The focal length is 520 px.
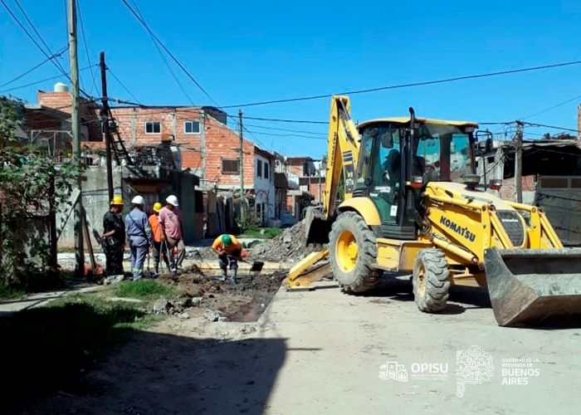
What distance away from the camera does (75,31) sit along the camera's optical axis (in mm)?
12102

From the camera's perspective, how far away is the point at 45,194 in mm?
9742

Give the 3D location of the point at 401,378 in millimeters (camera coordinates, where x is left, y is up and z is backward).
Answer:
(-1032, -1588, -4875)

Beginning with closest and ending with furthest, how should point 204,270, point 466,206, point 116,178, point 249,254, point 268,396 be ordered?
point 268,396
point 466,206
point 204,270
point 249,254
point 116,178

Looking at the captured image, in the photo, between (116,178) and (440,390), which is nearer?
(440,390)

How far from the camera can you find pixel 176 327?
6.89 metres

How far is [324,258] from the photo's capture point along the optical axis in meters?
10.9

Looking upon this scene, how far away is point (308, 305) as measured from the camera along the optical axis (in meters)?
8.70

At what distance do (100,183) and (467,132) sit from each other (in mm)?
16667

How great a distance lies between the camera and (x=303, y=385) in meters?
4.72

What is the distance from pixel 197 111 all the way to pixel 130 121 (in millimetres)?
5230

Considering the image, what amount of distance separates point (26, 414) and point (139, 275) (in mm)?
6781

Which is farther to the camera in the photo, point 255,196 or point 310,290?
point 255,196

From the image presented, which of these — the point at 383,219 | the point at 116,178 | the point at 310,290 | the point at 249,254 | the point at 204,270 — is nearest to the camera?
the point at 383,219

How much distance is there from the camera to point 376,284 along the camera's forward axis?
9.17 m

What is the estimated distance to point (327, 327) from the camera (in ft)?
22.9

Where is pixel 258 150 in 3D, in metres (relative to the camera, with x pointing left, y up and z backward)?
(2.45, 4.37, -40.22)

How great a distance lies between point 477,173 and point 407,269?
298cm

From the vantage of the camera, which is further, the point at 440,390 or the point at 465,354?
the point at 465,354

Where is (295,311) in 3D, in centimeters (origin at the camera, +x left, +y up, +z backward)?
(-8, -164, -823)

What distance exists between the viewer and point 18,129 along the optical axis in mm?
9742

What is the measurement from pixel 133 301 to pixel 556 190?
19292 millimetres

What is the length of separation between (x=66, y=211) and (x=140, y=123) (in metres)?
30.3
